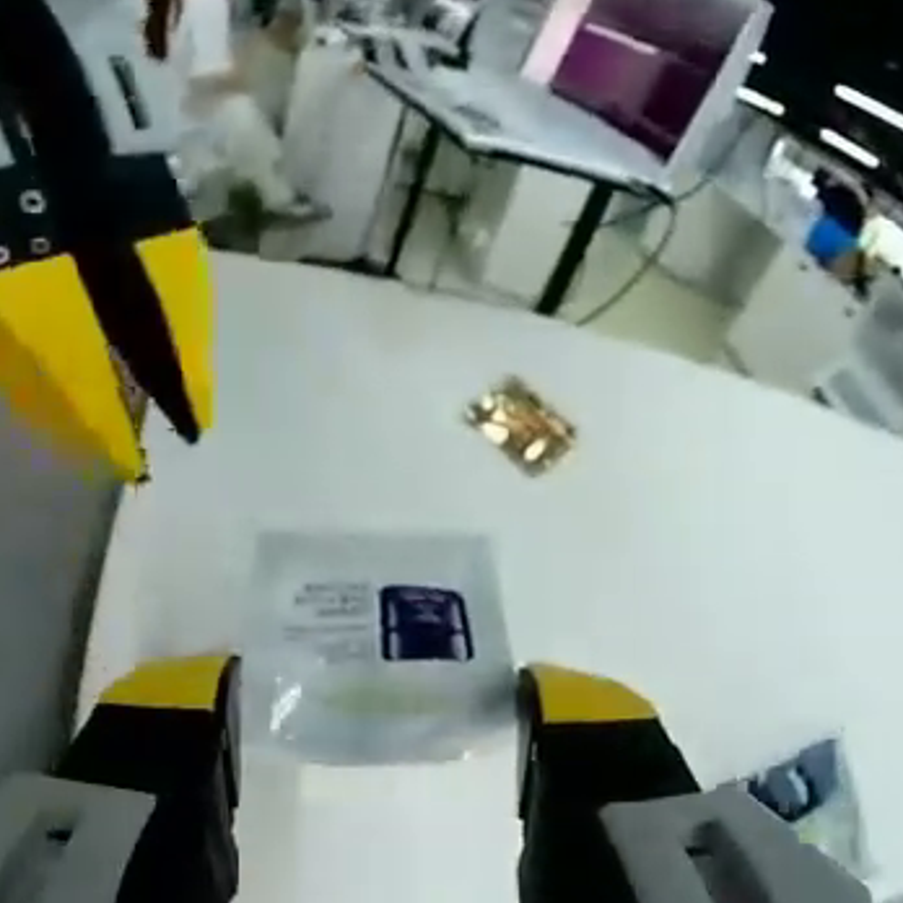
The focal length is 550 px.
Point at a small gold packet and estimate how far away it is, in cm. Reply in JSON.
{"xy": [512, 419], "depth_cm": 34.1}
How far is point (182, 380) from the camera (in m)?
0.114
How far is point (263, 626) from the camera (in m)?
0.122
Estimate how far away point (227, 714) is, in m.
0.082
